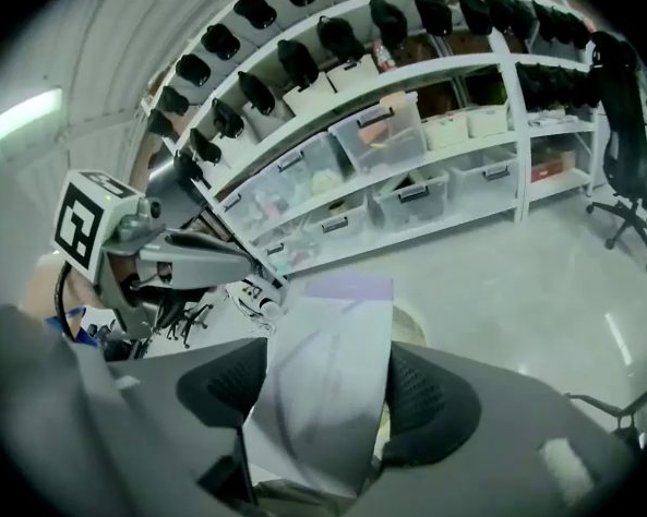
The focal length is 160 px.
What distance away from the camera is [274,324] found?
1238 mm

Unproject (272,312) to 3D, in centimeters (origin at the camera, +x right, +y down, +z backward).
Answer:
(-40.4, 42.4, -122.3)

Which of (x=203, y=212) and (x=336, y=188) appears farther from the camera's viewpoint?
(x=203, y=212)

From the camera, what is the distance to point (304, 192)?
0.96m

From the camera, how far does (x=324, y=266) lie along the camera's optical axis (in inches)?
56.74

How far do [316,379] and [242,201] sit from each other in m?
1.10

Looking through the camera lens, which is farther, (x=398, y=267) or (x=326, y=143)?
(x=398, y=267)

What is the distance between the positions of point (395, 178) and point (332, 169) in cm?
41.8

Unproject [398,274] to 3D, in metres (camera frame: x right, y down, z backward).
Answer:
(0.490, 0.102, -1.010)

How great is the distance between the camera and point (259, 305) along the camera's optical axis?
3.937ft

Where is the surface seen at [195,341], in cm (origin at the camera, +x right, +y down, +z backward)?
(-166.8, 107.9, -168.4)

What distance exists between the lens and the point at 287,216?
1048 mm

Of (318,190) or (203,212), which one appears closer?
(318,190)

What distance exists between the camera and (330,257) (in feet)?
4.04

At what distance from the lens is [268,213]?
1031mm

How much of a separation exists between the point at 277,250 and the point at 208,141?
86.2 cm

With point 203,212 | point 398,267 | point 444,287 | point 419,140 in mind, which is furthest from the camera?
point 203,212

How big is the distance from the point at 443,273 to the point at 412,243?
0.34 metres

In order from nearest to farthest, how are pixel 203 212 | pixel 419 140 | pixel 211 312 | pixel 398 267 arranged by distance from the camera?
pixel 419 140 < pixel 398 267 < pixel 203 212 < pixel 211 312

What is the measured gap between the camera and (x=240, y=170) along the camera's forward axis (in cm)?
88.4

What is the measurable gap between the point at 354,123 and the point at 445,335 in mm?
1056

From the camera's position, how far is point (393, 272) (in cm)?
104.3

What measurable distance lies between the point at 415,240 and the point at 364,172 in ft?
2.14
